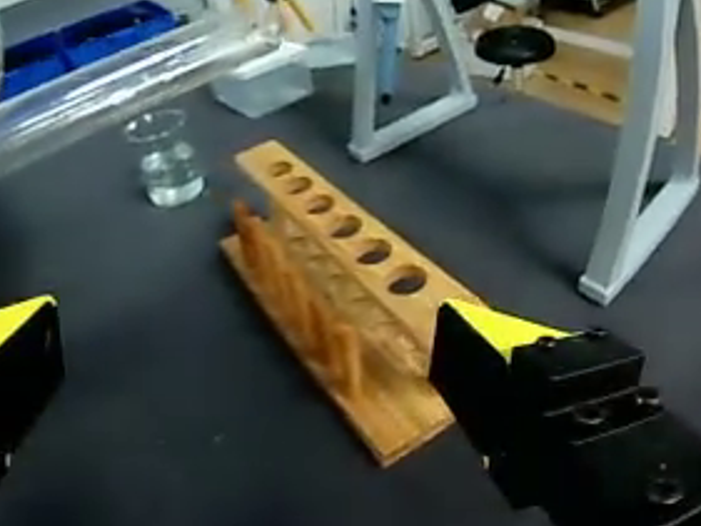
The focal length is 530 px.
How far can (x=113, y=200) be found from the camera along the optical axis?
0.536 m

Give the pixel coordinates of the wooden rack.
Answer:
(328, 263)

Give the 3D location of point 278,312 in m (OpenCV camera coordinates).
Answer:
(-0.049, 0.035, 0.365)

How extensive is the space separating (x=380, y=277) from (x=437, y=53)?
273.3 centimetres

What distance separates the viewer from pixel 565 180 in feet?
1.457

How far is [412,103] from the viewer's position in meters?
0.609

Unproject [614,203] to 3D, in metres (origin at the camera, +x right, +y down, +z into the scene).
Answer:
(0.168, -0.027, 0.304)

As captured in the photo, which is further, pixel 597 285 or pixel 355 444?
pixel 597 285

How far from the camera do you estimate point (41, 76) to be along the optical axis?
1.472m

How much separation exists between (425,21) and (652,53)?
2948mm

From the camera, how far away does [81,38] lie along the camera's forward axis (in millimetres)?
1793

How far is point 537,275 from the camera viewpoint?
0.369 m

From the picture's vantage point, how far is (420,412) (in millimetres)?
286

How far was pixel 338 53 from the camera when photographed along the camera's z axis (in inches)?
28.23

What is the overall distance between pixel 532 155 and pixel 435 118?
124 mm

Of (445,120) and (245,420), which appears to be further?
(445,120)

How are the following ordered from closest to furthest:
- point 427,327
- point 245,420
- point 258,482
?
1. point 427,327
2. point 258,482
3. point 245,420

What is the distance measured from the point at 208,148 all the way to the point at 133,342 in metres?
0.303
